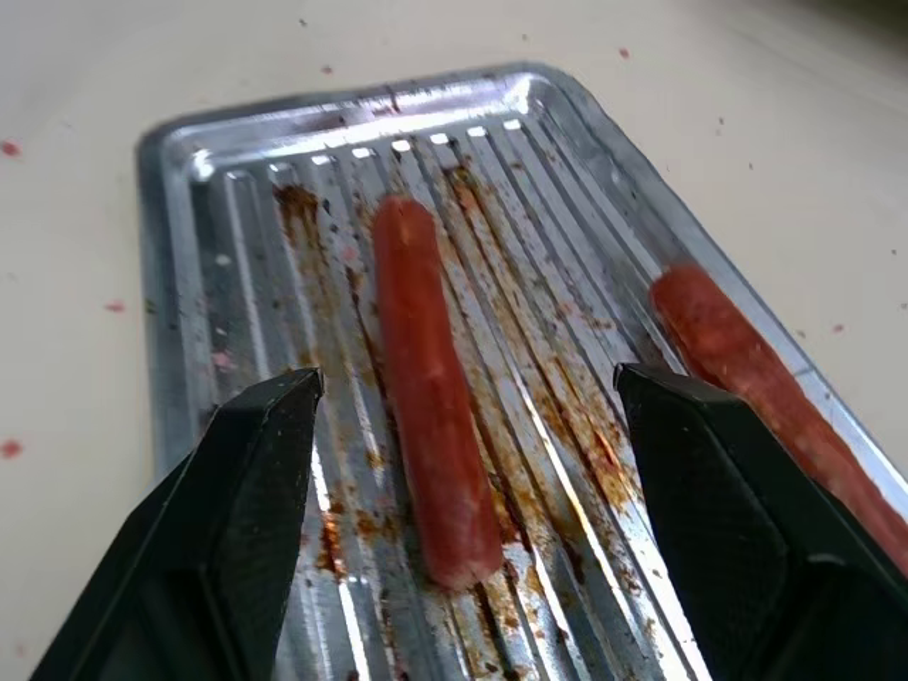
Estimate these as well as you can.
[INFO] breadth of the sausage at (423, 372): 17 millimeters.
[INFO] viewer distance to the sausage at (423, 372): 120 millimeters.
